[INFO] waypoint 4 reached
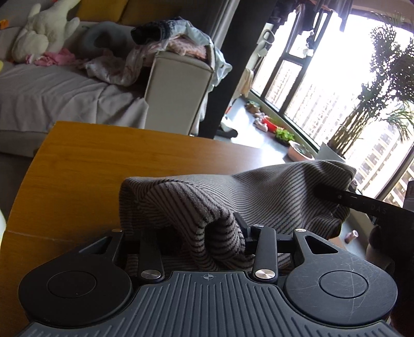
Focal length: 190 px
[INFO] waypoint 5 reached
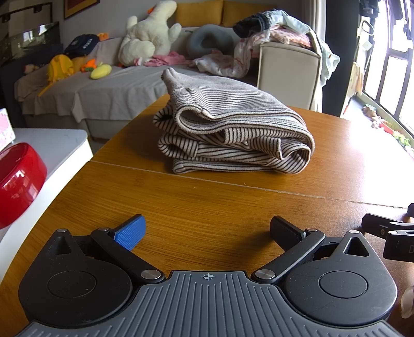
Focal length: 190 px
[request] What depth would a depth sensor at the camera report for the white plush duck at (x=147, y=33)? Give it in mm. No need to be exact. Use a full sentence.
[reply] In this image, the depth of the white plush duck at (x=147, y=33) is roughly 1110 mm.
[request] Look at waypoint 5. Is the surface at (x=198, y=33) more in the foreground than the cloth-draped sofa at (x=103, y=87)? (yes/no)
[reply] No
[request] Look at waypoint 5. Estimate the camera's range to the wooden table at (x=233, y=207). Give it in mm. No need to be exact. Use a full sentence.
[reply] Seen from the camera, the wooden table at (x=233, y=207) lies at a depth of 174 mm.
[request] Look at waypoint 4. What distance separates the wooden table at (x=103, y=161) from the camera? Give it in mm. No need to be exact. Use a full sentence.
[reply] The distance from the camera to the wooden table at (x=103, y=161) is 287 mm.
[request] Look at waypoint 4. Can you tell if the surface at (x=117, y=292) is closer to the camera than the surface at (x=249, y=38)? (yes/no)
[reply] Yes
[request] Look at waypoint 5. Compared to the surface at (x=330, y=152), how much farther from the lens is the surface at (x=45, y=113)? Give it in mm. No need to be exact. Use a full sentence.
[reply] From the viewpoint, the surface at (x=45, y=113) is farther than the surface at (x=330, y=152) by approximately 937 mm.
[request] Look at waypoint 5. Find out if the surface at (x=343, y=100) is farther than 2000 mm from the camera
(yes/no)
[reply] No
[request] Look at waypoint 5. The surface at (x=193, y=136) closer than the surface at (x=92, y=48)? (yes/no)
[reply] Yes
